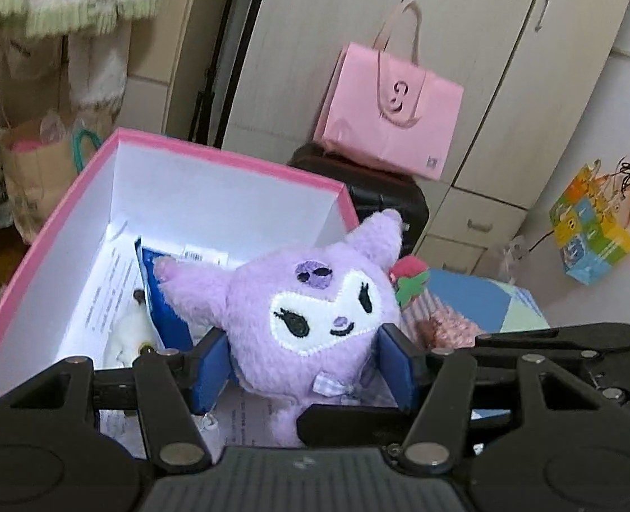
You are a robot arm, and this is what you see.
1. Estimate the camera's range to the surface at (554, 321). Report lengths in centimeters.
Roughly 108.5 centimeters.
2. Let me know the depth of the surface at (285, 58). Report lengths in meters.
0.938 meters, roughly.
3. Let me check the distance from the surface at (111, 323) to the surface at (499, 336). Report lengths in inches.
10.4 inches
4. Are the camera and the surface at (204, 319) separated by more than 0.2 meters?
no
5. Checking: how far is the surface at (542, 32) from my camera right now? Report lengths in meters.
Close to 0.915 meters.
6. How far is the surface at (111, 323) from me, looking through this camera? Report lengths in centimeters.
I'd estimate 29.0 centimeters.
